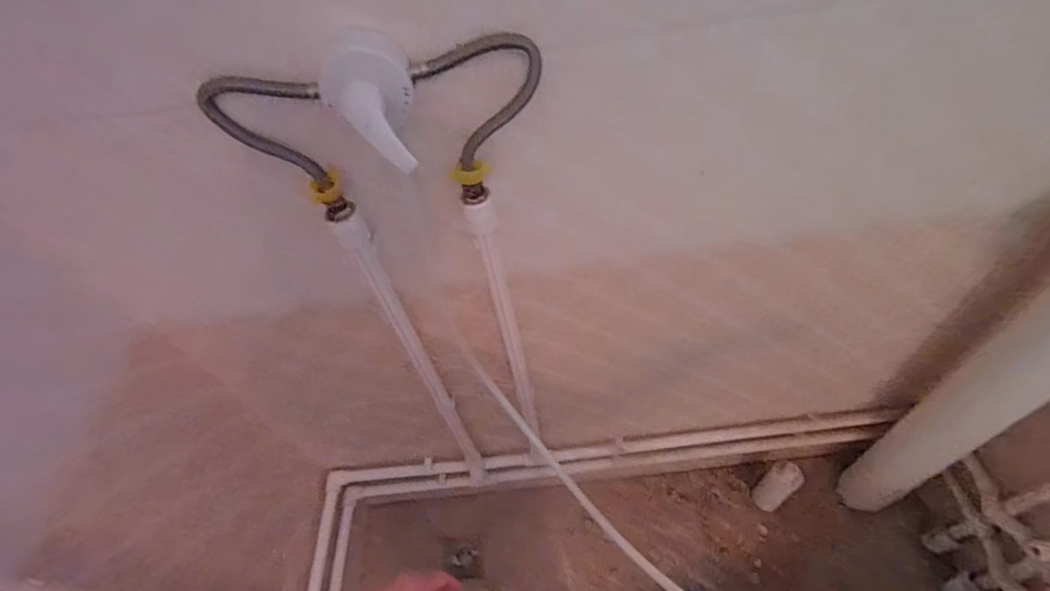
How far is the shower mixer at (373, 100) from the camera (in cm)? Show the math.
Edges: (319, 75), (418, 164)
True size ≈ 10.9 cm
Apparent size = √((418 − 319)² + (164 − 75)²) = 133 px
Focal length ≈ 490 px
Depth = focal length × true size / apparent size = 490 × 10.9 / 133 = 40.2 cm
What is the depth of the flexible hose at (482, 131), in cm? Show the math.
Edges: (524, 35), (461, 169)
True size ≈ 13.8 cm
Apparent size = √((524 − 461)² + (169 − 35)²) = 148 px
Depth = focal length × true size / apparent size = 490 × 13.8 / 148 = 45.7 cm
